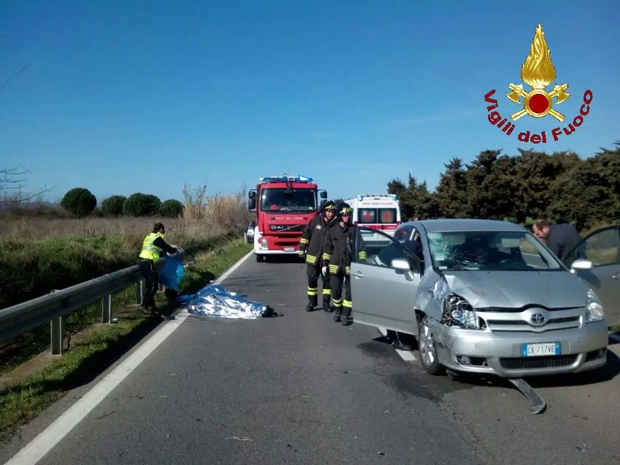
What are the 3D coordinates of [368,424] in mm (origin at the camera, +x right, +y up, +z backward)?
(470, -1548, -4742)

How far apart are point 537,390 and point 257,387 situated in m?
2.69

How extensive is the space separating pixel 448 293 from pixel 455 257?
1156 mm

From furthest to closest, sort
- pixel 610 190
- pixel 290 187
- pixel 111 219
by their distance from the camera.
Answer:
pixel 111 219 > pixel 610 190 > pixel 290 187

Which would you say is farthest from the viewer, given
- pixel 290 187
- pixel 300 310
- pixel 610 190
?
pixel 610 190

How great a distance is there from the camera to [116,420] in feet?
16.1

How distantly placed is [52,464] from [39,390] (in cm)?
185

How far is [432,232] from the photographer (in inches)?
281

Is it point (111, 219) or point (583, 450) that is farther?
point (111, 219)

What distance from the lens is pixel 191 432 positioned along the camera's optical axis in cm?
461

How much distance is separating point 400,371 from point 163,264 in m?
5.97

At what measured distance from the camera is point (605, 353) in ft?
18.4

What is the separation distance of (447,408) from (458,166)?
3900cm

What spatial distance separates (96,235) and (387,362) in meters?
16.4

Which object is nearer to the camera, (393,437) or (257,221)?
(393,437)

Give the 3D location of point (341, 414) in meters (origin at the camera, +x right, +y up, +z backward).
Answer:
(0.27, -1.54, -5.00)

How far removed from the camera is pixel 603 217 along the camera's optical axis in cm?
2591

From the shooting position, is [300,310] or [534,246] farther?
[300,310]

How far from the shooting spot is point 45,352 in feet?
23.7

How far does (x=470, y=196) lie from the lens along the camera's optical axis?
38.9 metres

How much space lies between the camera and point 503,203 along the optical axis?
38500 millimetres

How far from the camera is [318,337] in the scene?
27.0ft

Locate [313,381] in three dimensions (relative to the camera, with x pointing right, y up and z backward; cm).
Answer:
(4, -153, -602)
